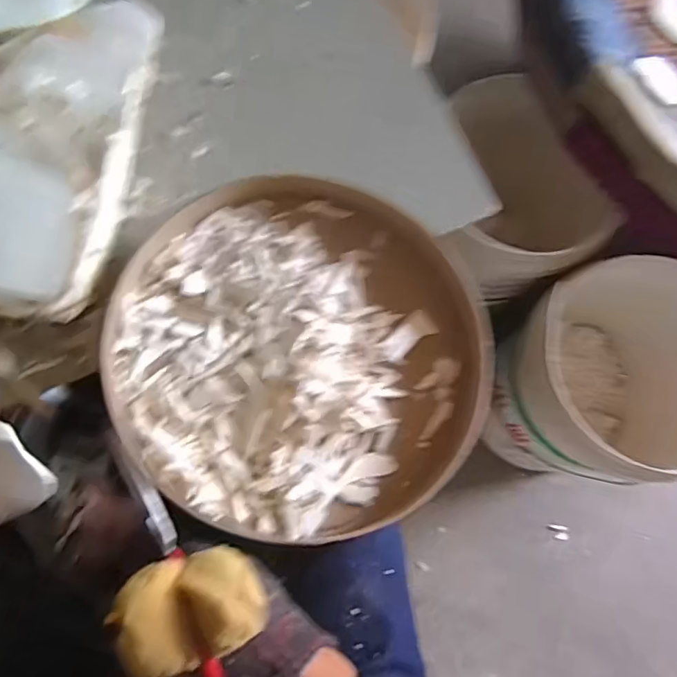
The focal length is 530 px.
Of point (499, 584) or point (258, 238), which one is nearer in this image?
point (258, 238)

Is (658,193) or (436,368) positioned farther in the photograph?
(658,193)

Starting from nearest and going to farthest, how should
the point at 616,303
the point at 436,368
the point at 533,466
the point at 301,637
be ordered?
the point at 301,637
the point at 436,368
the point at 616,303
the point at 533,466

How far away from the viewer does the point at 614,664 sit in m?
0.913

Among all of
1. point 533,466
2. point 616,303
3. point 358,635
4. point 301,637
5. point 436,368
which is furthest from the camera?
point 533,466

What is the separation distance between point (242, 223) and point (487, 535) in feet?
2.397

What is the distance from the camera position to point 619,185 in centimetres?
75.2

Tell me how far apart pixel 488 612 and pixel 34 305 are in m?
0.872

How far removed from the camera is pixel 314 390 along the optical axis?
425 mm

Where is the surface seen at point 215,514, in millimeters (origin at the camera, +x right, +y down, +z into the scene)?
(-96, 138, 401)

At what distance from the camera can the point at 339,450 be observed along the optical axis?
43.5 centimetres

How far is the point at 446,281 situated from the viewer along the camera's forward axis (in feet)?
1.548

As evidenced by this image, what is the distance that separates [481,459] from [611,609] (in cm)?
33.3

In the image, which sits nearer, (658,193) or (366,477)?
(366,477)

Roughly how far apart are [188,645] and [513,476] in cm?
77.2

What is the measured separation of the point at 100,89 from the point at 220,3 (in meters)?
0.179

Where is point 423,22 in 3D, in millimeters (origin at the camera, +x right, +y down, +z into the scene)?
(88, -333, 586)

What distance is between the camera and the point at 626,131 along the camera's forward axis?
723mm

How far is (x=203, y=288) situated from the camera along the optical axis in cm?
45.8

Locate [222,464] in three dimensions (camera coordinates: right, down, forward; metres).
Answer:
(-0.094, 0.102, 0.414)

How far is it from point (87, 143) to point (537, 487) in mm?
877

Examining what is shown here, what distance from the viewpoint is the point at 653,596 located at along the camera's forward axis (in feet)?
3.072

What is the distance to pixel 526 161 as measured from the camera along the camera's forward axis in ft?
3.100
